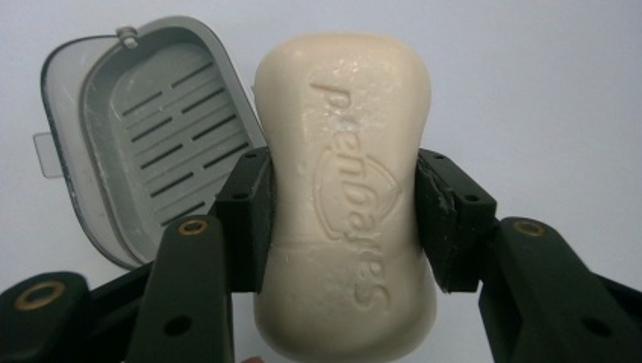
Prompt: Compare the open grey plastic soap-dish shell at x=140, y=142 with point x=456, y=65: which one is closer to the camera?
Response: the open grey plastic soap-dish shell at x=140, y=142

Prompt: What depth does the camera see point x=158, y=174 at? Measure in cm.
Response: 16.1 cm

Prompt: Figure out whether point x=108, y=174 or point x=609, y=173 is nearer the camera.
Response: point x=108, y=174

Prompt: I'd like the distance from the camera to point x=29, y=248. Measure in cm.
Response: 17.4 cm

